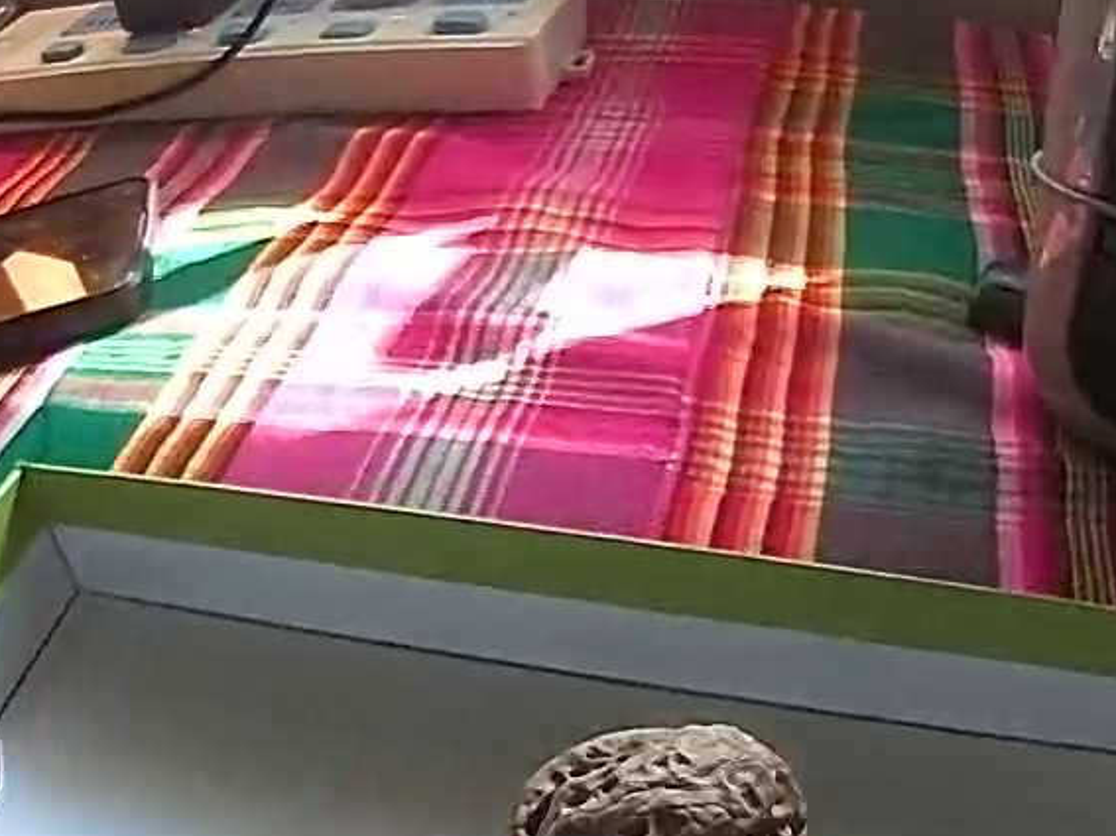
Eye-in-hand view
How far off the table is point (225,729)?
0.0 centimetres

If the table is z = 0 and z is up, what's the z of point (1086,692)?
1.8 centimetres

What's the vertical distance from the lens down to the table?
17.0 centimetres

